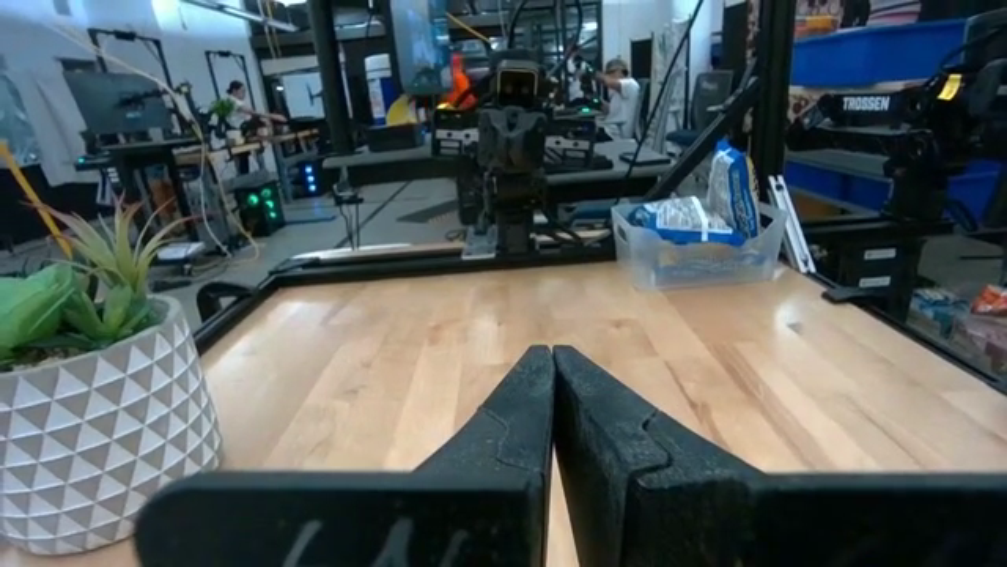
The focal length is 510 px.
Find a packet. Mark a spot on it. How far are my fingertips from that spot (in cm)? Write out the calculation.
Where the fingertips would meet: at (554, 377), depth: about 11.0 cm
Packet: at (732, 189), depth: about 61.6 cm
Forward = object depth - fingertip depth = 61.6 - 11.0 = 50.6 cm
Right of the fingertips: about 26.2 cm
Down from the fingertips: about -13.9 cm
Total distance = sqrt(forward^2 + right^2 + down^2) = sqrt(50.6^2 + 26.2^2 + (-13.9)^2) = 58.7 cm
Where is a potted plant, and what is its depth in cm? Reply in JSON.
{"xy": [110, 432], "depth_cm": 29.8}
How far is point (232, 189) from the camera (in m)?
4.713
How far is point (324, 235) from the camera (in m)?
4.597
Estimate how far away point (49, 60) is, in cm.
387.3
